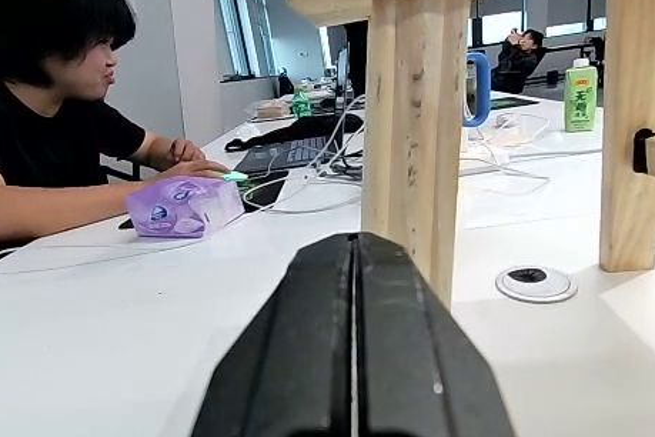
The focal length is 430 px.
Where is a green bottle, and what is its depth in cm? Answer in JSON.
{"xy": [581, 89], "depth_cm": 86.1}
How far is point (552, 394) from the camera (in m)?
0.23
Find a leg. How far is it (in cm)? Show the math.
Pixel: (415, 64)
Opposite edges: (365, 137), (458, 143)
Size in the image = sqrt((458 - 365)**2 + (143 - 137)**2) = 93 px
Real size ~ 3.9 cm
Depth = focal length * real size / size in the image = 430 * 3.9 / 93 = 18.0 cm
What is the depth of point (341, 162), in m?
0.88
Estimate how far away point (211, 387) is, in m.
0.06
